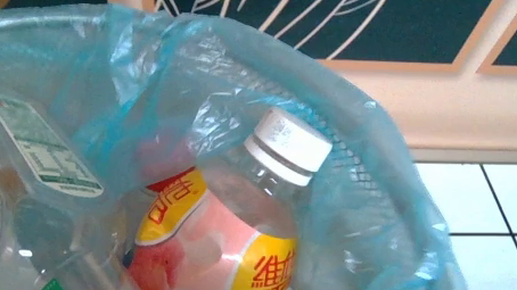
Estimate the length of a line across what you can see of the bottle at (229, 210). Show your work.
True size ~ 6.2 cm
Opposite edges: (197, 167), (286, 286)
Size in the image = sqrt((286 - 197)**2 + (286 - 167)**2) = 149 px
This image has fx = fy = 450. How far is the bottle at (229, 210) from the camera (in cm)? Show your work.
Distance = focal length * true size / size in the image = 450 * 6.2 / 149 = 18.7 cm
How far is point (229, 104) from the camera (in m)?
0.202
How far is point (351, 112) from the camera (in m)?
0.186
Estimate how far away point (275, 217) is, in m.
0.179
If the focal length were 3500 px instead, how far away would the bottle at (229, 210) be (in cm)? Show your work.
Distance = focal length * true size / size in the image = 3500 * 6.2 / 149 = 145.6 cm
